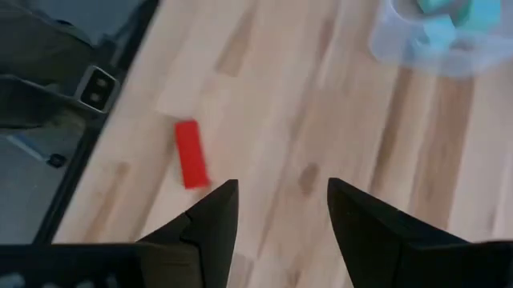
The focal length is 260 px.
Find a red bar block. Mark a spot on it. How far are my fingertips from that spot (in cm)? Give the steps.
Where the fingertips would meet: pixel (286, 189), depth ≈ 10.9 cm
Red bar block: pixel (195, 174), depth ≈ 28.6 cm
Forward = object depth - fingertip depth = 28.6 - 10.9 = 17.7 cm
Right of the fingertips ≈ -8.3 cm
Down from the fingertips ≈ 1.4 cm
Total distance = √(forward² + right² + down²) = √(17.7² + (-8.3)² + 1.4²) = 19.6 cm
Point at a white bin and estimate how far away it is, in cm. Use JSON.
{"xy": [479, 50], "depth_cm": 24.6}
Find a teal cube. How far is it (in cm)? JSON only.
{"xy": [478, 19], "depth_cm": 28.1}
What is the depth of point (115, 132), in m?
0.310
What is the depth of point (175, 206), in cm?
29.0
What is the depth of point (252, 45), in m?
0.325
